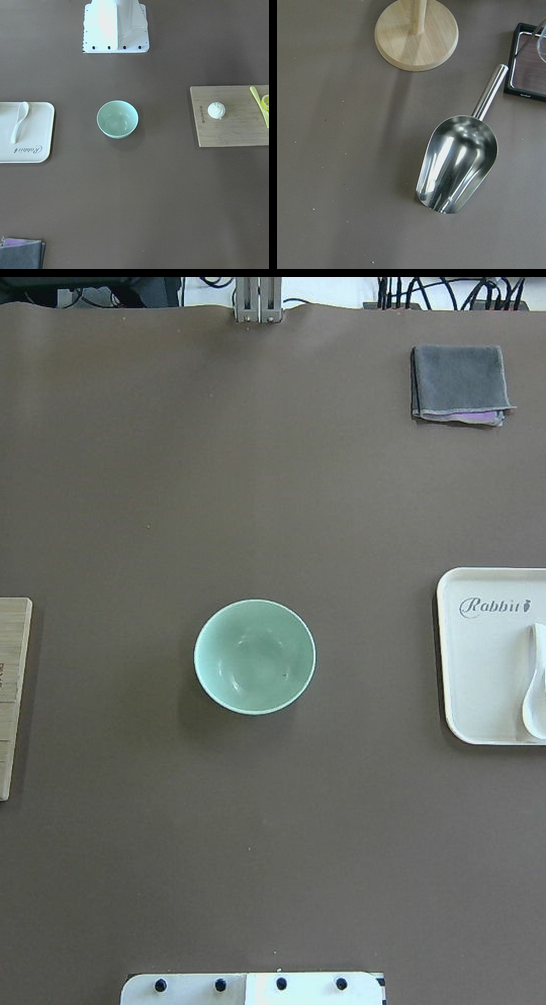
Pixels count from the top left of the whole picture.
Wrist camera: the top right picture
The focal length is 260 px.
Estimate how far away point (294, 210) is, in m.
0.396
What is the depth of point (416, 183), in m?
0.403
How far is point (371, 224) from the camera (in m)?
0.388
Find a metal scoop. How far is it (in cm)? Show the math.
Pixel: (457, 162)
Endpoints: (432, 209), (504, 65)
Size in the image = sqrt((504 - 432)^2 + (209 - 65)^2) = 161 px
True size ≈ 23.7 cm
Depth = focal length * true size / size in the image = 260 * 23.7 / 161 = 38.3 cm
